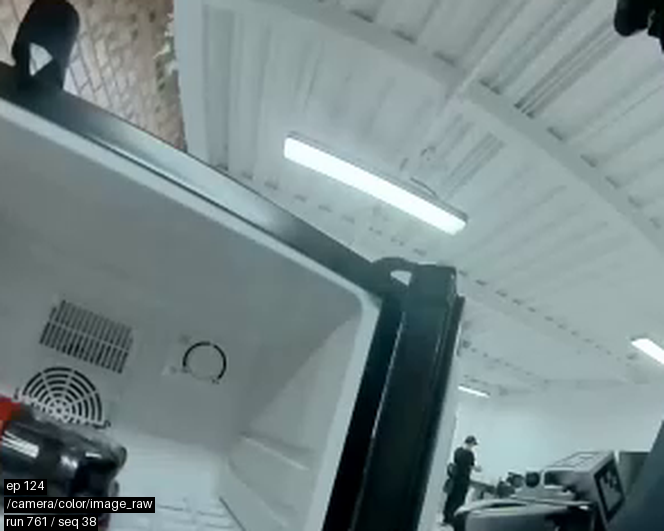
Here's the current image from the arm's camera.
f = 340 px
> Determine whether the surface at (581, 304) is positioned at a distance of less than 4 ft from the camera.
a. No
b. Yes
a
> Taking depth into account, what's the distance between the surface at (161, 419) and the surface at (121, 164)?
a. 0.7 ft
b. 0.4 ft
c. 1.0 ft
c
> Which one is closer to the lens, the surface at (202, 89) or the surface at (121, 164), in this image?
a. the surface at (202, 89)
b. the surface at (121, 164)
b
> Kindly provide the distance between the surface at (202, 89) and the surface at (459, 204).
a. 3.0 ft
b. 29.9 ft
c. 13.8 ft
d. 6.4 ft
d
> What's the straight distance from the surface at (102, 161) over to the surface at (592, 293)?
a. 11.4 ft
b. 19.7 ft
a
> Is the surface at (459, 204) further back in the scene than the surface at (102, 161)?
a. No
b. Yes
b
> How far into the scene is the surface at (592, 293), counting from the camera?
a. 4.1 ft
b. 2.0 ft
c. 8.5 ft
c
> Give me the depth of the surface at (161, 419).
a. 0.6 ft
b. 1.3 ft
b
